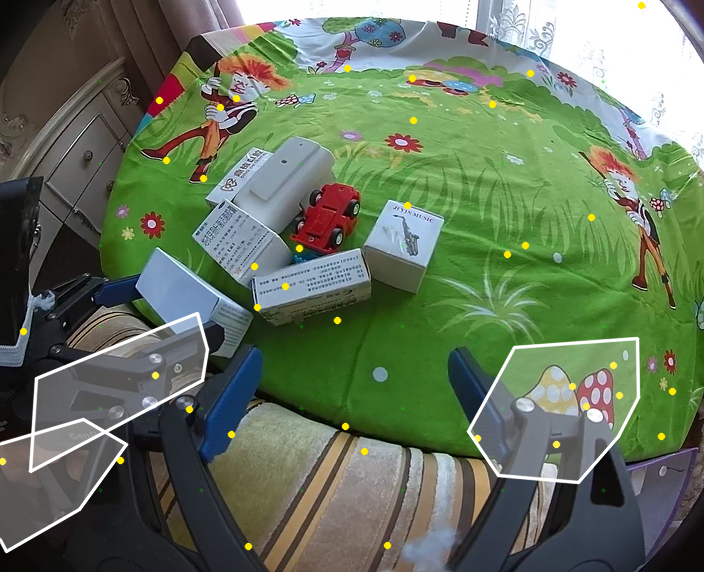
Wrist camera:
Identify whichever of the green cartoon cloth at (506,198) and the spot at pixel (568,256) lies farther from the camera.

green cartoon cloth at (506,198)

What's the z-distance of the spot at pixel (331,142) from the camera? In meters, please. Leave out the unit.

0.268

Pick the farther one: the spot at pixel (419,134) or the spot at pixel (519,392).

spot at pixel (419,134)

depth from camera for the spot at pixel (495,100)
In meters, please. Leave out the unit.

0.307

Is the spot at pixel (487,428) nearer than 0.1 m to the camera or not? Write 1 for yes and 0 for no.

1

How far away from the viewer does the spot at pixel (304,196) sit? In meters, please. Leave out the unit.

0.204

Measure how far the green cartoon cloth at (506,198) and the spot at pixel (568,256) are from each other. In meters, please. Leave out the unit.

0.081

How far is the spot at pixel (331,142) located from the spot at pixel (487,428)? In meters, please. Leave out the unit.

0.285

